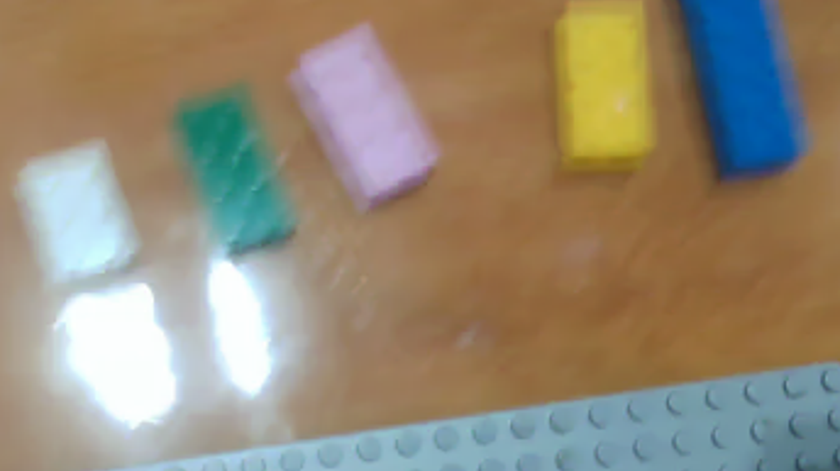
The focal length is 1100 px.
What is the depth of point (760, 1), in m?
0.225
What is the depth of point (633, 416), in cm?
22.7
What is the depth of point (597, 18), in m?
0.225
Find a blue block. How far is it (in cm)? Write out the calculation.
Pixel: (755, 37)
Edges: (698, 70), (786, 49)
Span in pixels = sqrt((786 - 698)**2 + (70 - 49)**2) = 90 px
True span ~ 1.8 cm
Depth = focal length * true span / span in pixels = 1100 * 1.8 / 90 = 22.0 cm
